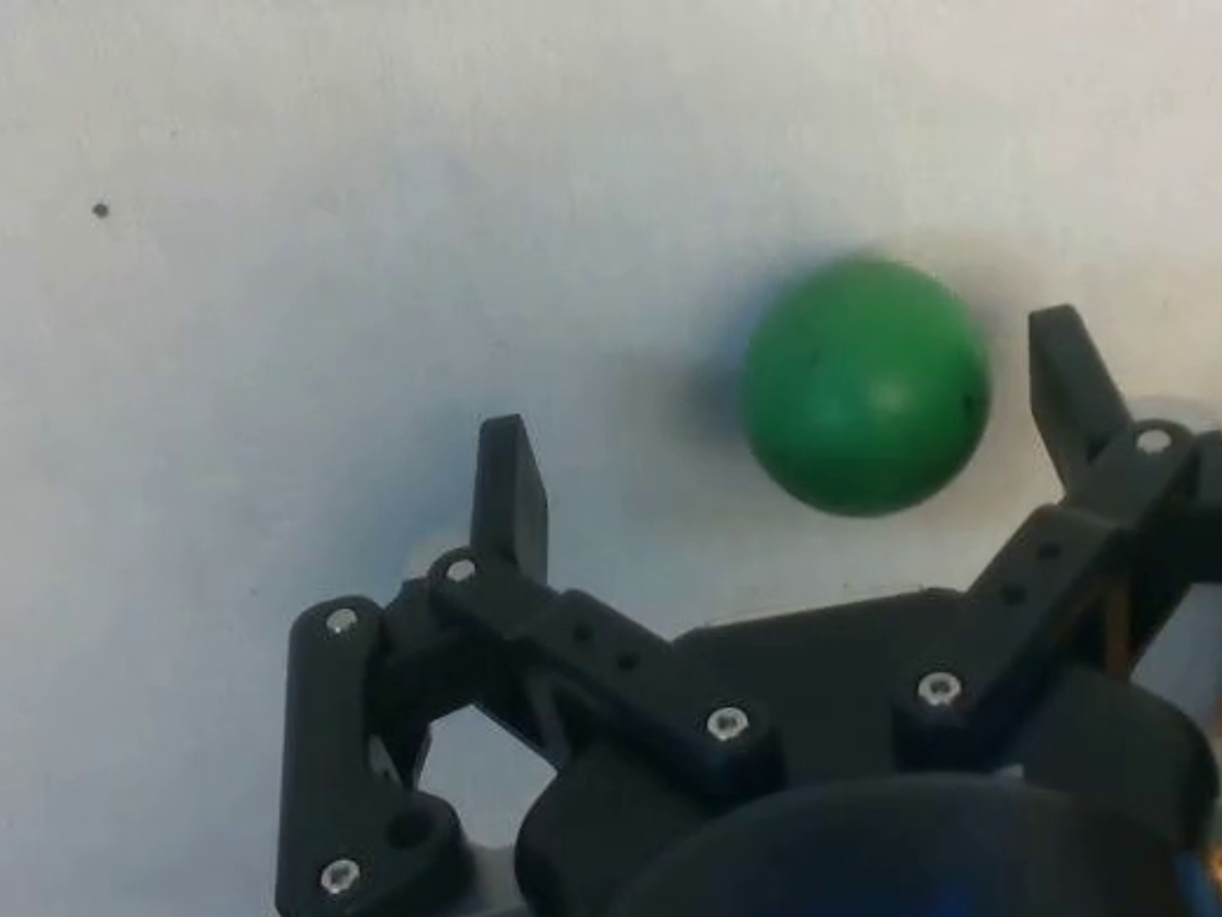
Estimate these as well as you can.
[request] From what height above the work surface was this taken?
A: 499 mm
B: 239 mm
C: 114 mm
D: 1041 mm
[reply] B
